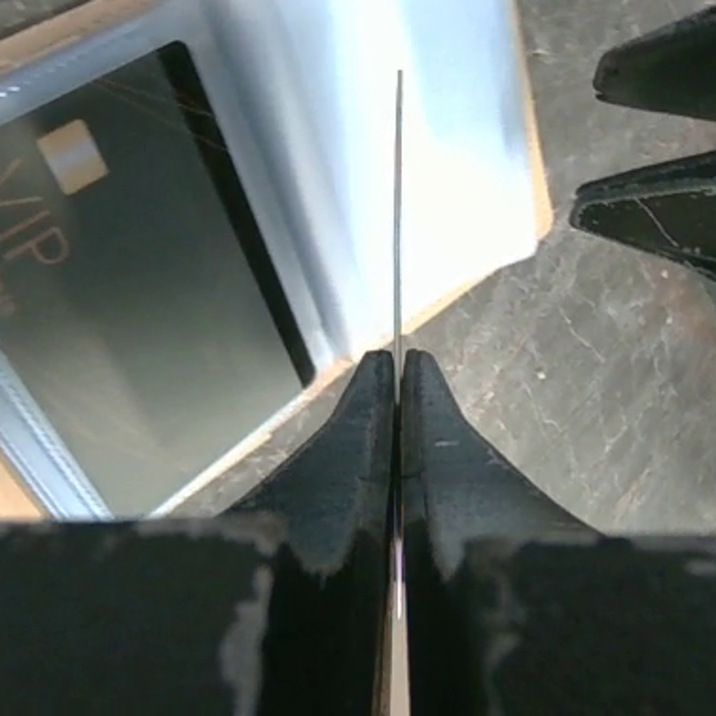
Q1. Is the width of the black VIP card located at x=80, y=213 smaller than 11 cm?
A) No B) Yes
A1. B

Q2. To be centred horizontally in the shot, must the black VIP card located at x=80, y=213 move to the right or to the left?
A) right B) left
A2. A

